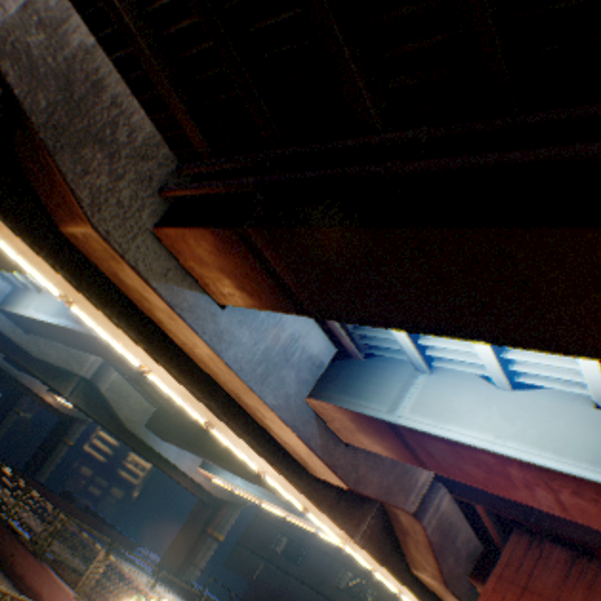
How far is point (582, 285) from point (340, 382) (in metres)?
7.96

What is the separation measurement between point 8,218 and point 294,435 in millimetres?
7610

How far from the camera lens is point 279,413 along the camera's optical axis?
531 inches

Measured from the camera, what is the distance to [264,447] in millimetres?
15205

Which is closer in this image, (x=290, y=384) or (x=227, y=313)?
(x=227, y=313)

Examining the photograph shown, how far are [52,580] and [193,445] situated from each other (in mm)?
18713

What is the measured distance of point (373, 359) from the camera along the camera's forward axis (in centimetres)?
1381

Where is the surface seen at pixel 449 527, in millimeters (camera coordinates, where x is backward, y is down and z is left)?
(-19191, 7384, -4747)

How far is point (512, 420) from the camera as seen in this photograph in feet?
36.1

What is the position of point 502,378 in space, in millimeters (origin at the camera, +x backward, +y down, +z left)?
(-11221, 1491, -3582)

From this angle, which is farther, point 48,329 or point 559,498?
point 48,329

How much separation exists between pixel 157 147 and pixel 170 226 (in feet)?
4.55

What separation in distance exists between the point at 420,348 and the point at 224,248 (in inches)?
185

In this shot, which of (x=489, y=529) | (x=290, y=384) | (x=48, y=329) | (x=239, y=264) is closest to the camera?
(x=239, y=264)

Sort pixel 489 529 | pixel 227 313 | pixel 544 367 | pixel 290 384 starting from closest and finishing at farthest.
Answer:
1. pixel 544 367
2. pixel 227 313
3. pixel 290 384
4. pixel 489 529

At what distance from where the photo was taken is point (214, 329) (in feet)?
39.5

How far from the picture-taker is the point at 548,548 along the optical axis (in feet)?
54.0

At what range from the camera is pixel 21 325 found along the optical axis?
30194 mm

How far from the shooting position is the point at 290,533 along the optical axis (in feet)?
167

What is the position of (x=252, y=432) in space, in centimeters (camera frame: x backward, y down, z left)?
(-1489, 335, 122)

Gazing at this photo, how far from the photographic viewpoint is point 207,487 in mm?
39777

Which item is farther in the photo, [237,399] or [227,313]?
[237,399]

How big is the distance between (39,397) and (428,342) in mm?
55345
